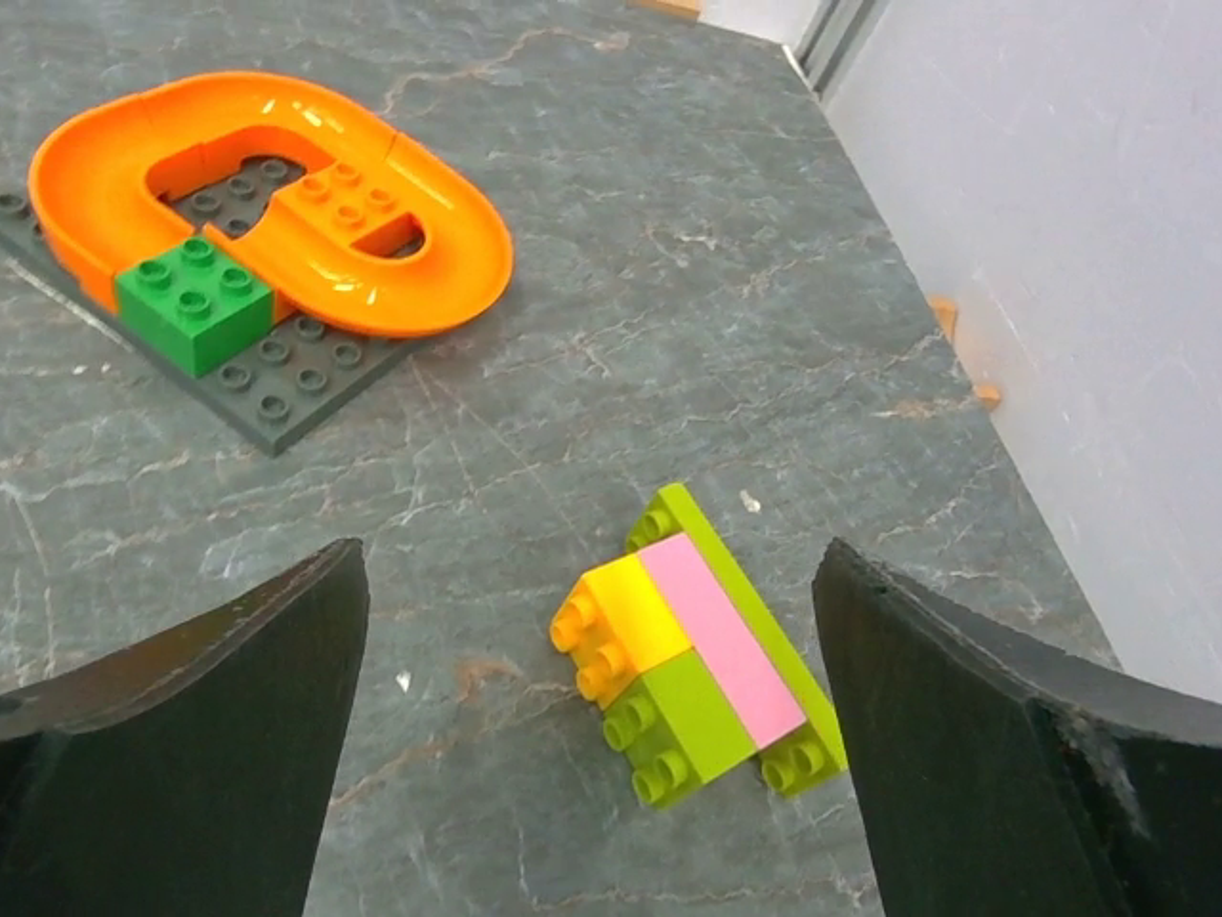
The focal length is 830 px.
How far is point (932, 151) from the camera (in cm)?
49.3
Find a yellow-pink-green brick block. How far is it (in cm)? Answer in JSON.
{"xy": [713, 660], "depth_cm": 22.5}
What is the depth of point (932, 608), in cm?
10.6
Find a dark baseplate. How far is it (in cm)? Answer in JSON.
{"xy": [241, 199], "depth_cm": 29.6}
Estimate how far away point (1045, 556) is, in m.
0.346
